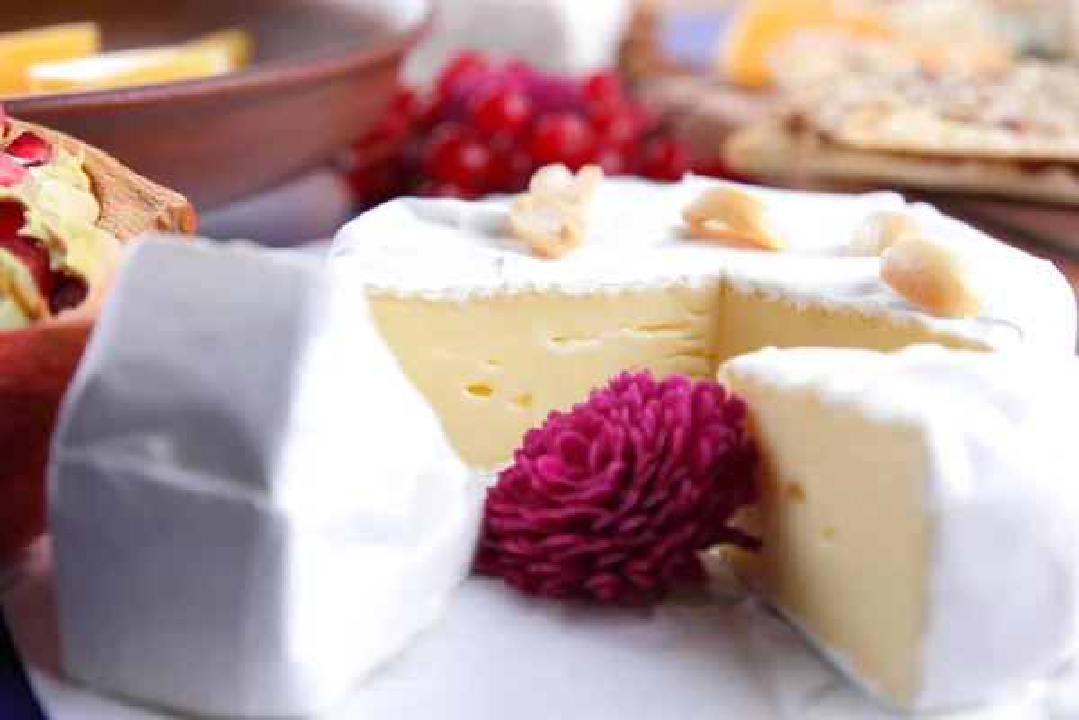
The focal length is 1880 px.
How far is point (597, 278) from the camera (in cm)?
26.4
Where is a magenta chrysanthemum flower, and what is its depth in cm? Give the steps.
Pixel: (621, 494)
Edges: (477, 569), (743, 425)
Span in pixels = sqrt((743 - 477)^2 + (569 - 425)^2) = 302 px
Physical span ≈ 3.7 cm
Distance from the camera = focal length * physical span / span in pixels = 1880 * 3.7 / 302 = 23.0 cm
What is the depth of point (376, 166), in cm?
36.0
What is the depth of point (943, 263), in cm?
24.7
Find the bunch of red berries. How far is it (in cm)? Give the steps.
Pixel: (509, 135)
Edges: (344, 157), (714, 161)
Span in pixels = sqrt((714 - 344)^2 + (161 - 157)^2) = 370 px
Physical span ≈ 7.1 cm
Distance from the camera = focal length * physical span / span in pixels = 1880 * 7.1 / 370 = 36.1 cm
